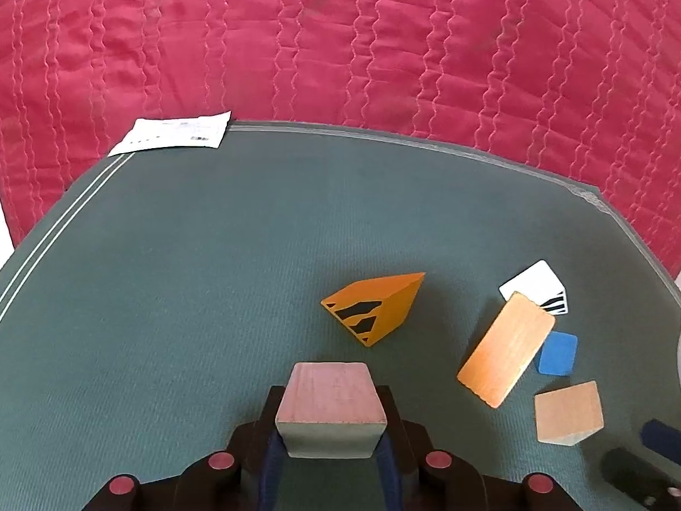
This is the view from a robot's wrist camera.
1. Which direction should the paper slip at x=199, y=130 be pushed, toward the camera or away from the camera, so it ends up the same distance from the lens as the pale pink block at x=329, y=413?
toward the camera
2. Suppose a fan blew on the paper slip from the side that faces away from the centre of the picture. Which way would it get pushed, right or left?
right
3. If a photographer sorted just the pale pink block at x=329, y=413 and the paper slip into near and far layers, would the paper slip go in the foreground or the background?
the background
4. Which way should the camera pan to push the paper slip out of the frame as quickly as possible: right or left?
right
